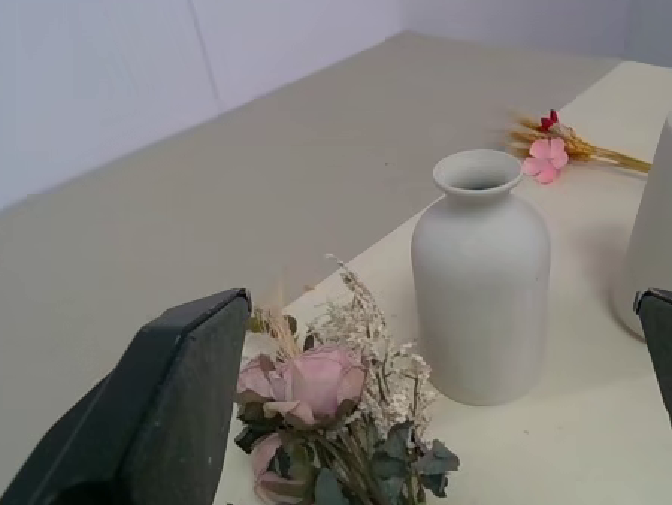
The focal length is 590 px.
<question>How much extra depth does the point at <614, 271> have over the point at <472, 217> in inches? Leave out the unit.</question>
<answer>5.1</answer>
<question>How much distance separates the camera from the point at <530, 339> in inches? Leave out the unit.</question>
<answer>12.8</answer>
<question>Figure out whether the point at <126, 393> or the point at <162, 97> is nearer the camera.</question>
<answer>point at <126, 393></answer>
<question>Out of the point at <508, 435> and the point at <33, 296>, which is closer in?</question>
<answer>point at <508, 435></answer>
